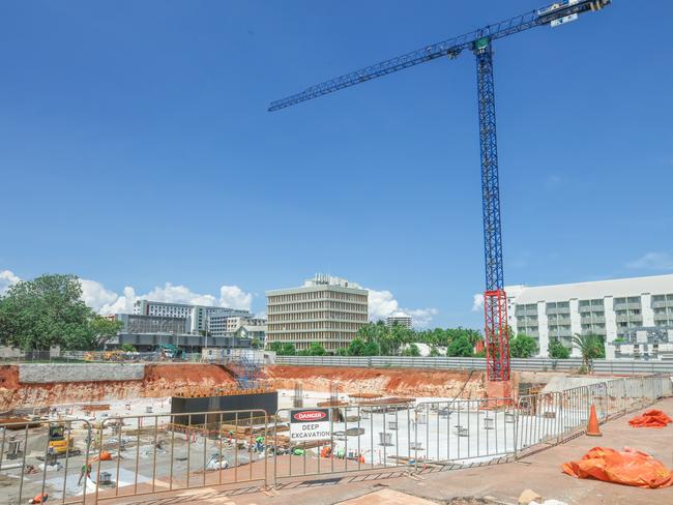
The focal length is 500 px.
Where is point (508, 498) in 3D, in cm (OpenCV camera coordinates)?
(322, 460, 937)

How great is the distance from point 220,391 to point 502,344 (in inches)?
1018

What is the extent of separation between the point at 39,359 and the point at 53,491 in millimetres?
45601

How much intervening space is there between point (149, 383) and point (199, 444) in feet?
106

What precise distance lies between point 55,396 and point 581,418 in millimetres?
43768

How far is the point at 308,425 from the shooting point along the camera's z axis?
11062 millimetres

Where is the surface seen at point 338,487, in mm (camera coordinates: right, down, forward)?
(31, 4767, 10141)

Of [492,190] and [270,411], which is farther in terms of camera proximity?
[492,190]

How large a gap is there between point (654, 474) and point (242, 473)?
9185mm

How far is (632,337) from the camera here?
213ft

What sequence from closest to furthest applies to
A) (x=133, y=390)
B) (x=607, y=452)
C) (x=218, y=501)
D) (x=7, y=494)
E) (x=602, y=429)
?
(x=218, y=501)
(x=607, y=452)
(x=7, y=494)
(x=602, y=429)
(x=133, y=390)

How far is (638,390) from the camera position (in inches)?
982

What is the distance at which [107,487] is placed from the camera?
45.7 ft

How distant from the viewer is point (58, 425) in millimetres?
22500

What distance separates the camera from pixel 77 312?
64062mm

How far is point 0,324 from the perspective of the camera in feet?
197

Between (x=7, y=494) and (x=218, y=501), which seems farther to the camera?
(x=7, y=494)

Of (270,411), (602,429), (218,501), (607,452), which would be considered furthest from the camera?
(270,411)

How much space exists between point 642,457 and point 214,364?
51436 millimetres

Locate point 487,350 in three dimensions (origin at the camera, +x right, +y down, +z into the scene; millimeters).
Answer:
(13238, 8598, 44031)

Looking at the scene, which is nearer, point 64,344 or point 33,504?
point 33,504

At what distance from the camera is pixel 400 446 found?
20.9 m

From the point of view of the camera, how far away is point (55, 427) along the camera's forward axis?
73.0 ft
